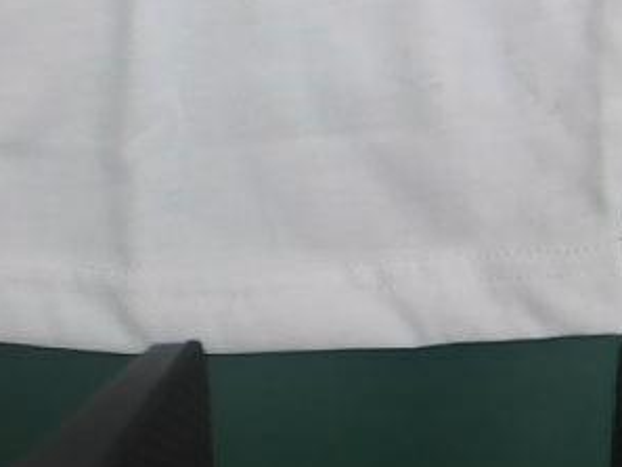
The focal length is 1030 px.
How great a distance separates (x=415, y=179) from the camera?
254 mm

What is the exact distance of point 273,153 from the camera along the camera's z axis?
0.845ft

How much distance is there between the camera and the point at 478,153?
0.828 ft

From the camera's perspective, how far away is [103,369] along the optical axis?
266 millimetres

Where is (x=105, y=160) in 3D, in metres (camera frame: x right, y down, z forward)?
(-0.050, -0.018, 0.260)

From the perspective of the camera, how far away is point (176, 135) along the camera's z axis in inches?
10.16

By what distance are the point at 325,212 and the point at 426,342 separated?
40 mm

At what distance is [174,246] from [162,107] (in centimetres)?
3.4

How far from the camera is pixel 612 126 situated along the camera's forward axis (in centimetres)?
24.9

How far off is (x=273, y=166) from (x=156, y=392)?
0.507 ft

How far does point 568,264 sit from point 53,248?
0.13 metres

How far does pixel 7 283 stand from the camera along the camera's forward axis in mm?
265

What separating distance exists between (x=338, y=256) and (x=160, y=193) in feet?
0.15

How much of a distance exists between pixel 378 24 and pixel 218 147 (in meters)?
0.05

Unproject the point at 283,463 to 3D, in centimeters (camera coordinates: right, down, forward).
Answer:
(-0.6, 5.7, 26.4)

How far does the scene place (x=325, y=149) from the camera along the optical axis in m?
0.26

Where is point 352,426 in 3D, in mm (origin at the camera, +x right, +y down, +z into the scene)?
(11, 48, 262)

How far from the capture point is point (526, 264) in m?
0.25
